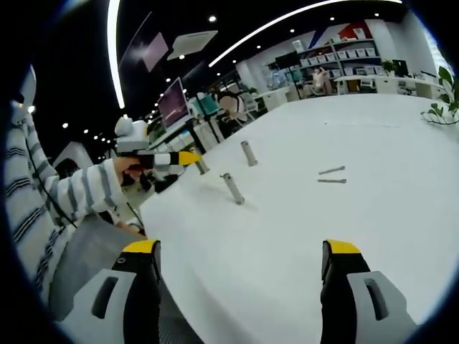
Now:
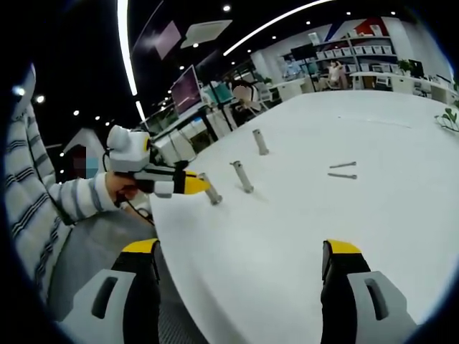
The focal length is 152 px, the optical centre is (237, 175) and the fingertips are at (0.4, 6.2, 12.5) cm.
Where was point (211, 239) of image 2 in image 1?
[207, 250]
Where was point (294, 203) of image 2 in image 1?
[286, 211]
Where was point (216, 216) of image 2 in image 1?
[210, 226]
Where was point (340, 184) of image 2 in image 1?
[329, 189]
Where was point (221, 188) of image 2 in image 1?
[213, 200]
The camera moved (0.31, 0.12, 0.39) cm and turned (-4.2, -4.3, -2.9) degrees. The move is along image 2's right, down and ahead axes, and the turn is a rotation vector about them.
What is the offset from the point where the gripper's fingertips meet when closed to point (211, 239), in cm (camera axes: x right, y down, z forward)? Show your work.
In image 1: (207, 250)
Lens distortion: small
Without the rotation = (207, 250) rotated by (4.2, 4.3, 2.9) degrees = (216, 235)
Shift in x = 216 - 211 = 5 px, too small to triangulate
Depth ≈ 21.8 cm
Right of the camera ≈ -3.9 cm
Down from the camera ≈ 9.9 cm
Offset = (right, down, depth) - fingertips = (-3.9, 9.9, 21.8) - (0.4, 6.2, 12.5) = (-4.3, 3.7, 9.3) cm
Between the fingers? no
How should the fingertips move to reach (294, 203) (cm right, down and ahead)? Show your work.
In image 1: (286, 211)
Lens distortion: small
Without the rotation = (286, 211) rotated by (4.2, 4.3, 2.9) degrees = (296, 203)
Shift in x = 296 - 294 = 2 px, too small to triangulate
Depth ≈ 21.0 cm
Right of the camera ≈ 8.4 cm
Down from the camera ≈ 4.2 cm
Offset = (right, down, depth) - fingertips = (8.4, 4.2, 21.0) - (0.4, 6.2, 12.5) = (8.0, -2.0, 8.5) cm
Between the fingers? no
